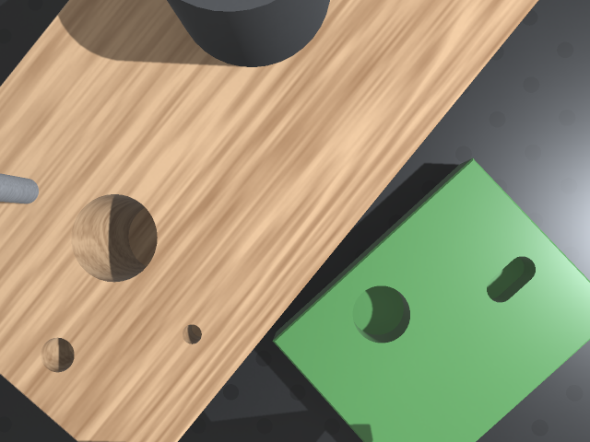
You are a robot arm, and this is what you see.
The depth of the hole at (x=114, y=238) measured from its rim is 31 millimetres.
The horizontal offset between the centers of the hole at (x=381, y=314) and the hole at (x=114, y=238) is 65 millimetres.
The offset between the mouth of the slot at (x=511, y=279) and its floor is 7 millimetres.
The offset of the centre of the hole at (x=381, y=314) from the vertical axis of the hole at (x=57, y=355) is 73 millimetres.
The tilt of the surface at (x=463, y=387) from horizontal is 0 deg.
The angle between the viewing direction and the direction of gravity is 3 deg.
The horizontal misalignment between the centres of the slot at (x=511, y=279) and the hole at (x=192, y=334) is 80 millimetres.
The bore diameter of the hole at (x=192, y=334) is 4 millimetres.
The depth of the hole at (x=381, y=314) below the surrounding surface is 11 millimetres.
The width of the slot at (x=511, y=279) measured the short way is 7 millimetres.
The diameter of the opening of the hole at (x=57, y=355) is 7 millimetres.
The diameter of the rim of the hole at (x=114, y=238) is 19 millimetres.
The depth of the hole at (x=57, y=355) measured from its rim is 11 millimetres.
